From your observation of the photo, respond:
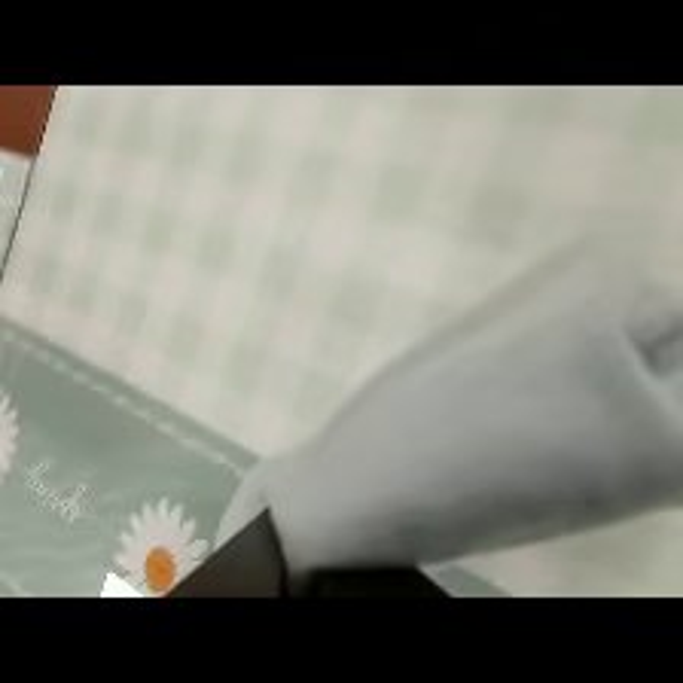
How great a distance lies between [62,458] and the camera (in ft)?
2.40

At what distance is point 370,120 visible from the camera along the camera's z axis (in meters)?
0.53

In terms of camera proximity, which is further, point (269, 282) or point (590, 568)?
point (269, 282)

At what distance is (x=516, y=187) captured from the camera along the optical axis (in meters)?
0.46

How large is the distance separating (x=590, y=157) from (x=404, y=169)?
130mm

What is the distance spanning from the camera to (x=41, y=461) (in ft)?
2.47

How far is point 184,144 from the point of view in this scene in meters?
0.66

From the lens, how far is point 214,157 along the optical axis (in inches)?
24.87

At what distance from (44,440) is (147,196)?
0.28 meters

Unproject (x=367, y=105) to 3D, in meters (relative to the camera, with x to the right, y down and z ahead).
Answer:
(0.054, -0.210, 0.536)

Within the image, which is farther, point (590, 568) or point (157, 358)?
point (157, 358)

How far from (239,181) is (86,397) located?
0.28 m

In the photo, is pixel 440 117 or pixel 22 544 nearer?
pixel 440 117

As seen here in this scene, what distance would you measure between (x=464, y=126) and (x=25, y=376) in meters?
0.55

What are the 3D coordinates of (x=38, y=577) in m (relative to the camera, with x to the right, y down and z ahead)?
(-0.271, 0.209, 0.735)

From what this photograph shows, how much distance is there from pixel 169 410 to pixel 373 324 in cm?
22.7

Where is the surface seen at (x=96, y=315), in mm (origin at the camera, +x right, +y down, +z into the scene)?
(-206, -66, 718)

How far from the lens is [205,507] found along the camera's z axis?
60.3 cm

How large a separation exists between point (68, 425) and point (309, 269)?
13.11 inches

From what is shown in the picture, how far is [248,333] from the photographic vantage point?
592 mm

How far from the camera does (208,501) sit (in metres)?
0.60
